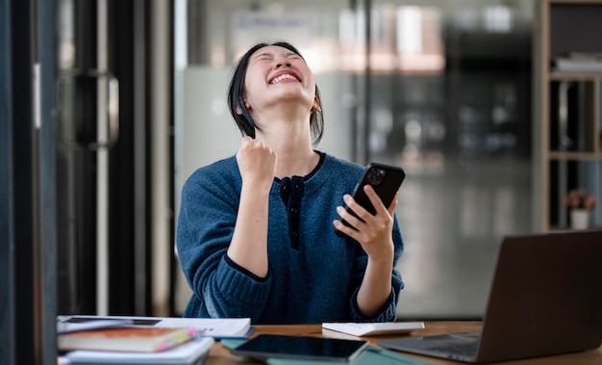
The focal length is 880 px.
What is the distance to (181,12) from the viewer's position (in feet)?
17.2

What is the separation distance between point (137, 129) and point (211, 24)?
0.86m

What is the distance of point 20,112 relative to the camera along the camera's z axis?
41.4 inches

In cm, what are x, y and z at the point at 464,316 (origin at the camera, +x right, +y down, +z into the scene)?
(100, 82, 541)

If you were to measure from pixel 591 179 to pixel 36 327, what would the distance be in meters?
4.41

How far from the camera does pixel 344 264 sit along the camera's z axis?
1.97 metres

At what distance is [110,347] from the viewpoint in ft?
4.13

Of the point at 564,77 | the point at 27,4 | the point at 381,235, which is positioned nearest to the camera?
the point at 27,4

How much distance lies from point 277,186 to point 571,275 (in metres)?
0.81

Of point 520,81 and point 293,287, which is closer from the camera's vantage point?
point 293,287

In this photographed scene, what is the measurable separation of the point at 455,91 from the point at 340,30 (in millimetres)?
794

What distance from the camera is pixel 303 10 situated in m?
5.33

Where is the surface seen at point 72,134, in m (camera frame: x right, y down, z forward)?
(-0.96, -0.20, 3.71)

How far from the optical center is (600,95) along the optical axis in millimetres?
4742

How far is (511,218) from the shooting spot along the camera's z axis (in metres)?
5.48

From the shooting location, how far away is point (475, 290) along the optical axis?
5.46 meters

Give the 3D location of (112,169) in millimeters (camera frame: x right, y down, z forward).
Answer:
(-976, -70, 4562)

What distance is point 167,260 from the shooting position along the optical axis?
5203 mm

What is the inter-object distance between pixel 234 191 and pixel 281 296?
0.26 meters

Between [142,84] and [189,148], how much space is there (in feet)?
1.47

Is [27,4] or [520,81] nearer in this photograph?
[27,4]

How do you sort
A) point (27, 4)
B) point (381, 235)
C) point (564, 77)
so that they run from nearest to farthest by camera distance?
point (27, 4)
point (381, 235)
point (564, 77)

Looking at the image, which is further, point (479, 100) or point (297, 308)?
point (479, 100)
